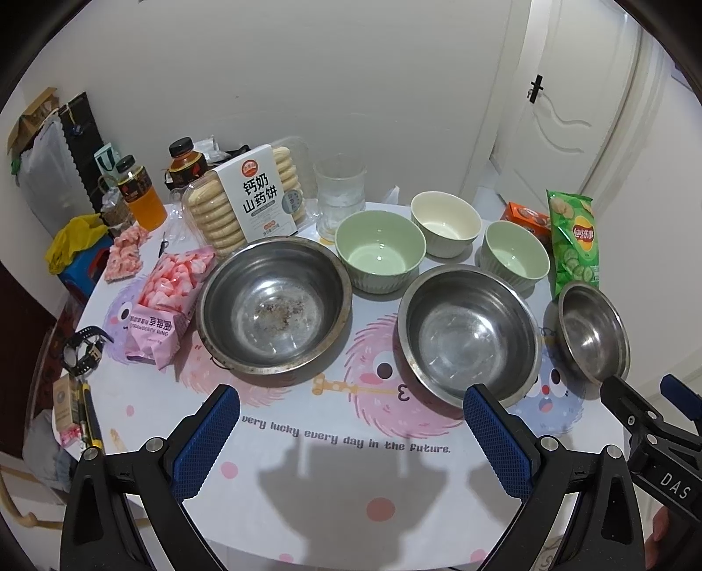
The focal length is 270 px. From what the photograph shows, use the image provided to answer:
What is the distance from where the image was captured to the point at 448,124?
0.742 m

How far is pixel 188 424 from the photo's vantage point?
2.89 inches

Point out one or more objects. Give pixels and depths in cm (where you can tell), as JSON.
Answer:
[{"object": "cream bowl", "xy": [445, 222], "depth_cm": 41.7}, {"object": "green ceramic bowl", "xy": [379, 250], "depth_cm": 38.7}, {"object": "biscuit pack", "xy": [252, 197], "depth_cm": 32.0}, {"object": "watch", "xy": [83, 351]}]

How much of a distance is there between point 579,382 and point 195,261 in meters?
0.555

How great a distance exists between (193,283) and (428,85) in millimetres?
891

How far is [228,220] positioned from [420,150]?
0.821 m

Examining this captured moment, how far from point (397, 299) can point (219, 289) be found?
0.753 ft

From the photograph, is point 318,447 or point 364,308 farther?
point 364,308

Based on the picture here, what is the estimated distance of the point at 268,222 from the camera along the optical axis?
1.178 ft

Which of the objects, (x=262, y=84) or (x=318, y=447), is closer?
(x=318, y=447)

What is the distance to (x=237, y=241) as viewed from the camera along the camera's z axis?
0.345 metres

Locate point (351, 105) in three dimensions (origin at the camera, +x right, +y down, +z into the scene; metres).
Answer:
(-0.005, -0.688, 0.726)

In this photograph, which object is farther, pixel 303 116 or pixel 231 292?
pixel 303 116

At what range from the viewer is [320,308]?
0.336 meters

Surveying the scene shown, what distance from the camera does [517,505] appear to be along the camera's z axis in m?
0.210

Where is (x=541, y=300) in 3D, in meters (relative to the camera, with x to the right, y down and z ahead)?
(0.305, -0.014, 0.359)

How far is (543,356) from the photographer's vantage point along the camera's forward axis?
30.9 centimetres

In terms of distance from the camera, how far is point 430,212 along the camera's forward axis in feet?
1.341
